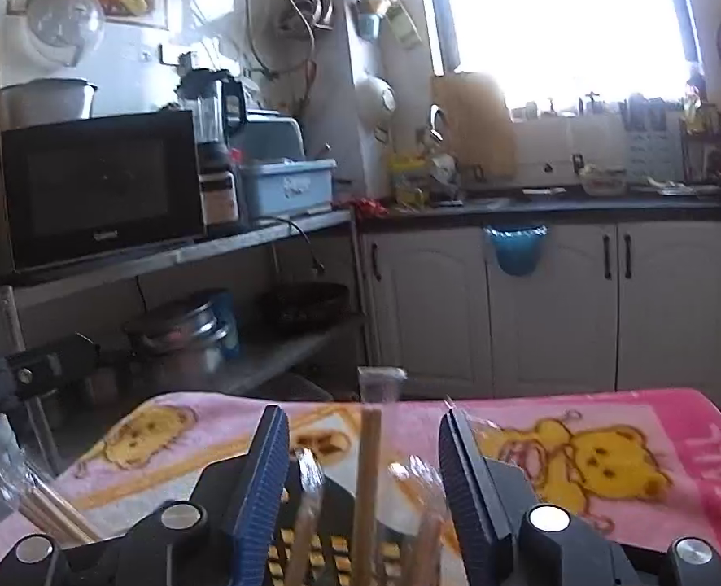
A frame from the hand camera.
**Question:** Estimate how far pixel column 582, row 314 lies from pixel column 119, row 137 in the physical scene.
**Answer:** roughly 130 centimeters

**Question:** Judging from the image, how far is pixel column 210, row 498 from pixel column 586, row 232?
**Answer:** roughly 143 centimeters

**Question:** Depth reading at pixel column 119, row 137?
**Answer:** roughly 82 centimeters

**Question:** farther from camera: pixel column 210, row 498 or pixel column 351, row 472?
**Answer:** pixel column 351, row 472

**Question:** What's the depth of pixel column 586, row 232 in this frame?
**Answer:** roughly 133 centimeters

